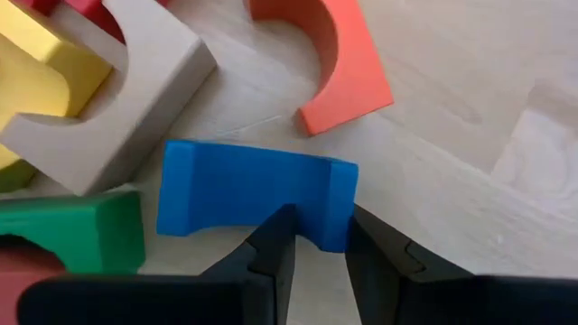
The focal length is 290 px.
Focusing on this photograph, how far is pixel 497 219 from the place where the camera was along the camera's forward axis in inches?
5.04

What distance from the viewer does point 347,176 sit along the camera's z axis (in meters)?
0.088

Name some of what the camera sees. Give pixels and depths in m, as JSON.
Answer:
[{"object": "orange-red arch", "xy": [348, 63], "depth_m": 0.089}, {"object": "green block", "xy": [73, 236], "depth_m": 0.086}, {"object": "blue block", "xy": [254, 199], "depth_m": 0.102}, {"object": "grey arch", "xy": [136, 100], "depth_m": 0.087}]

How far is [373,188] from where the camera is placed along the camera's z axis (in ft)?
0.404

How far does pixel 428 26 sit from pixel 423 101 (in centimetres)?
3.1

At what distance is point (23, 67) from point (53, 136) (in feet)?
0.129

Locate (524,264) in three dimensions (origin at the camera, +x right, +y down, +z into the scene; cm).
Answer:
(10.6, 4.6, 13.0)

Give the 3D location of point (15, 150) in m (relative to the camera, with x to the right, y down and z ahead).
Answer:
(-0.081, -0.004, 0.085)

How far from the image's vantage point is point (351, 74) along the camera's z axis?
0.090m

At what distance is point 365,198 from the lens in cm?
12.3

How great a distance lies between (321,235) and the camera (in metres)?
0.088

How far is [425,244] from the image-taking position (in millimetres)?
127

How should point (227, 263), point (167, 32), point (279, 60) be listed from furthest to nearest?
1. point (279, 60)
2. point (167, 32)
3. point (227, 263)

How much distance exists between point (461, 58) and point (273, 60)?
79 millimetres

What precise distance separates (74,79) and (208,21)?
0.052 m

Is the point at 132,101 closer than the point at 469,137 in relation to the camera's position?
Yes

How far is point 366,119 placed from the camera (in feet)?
0.397

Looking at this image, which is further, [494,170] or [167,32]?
[494,170]
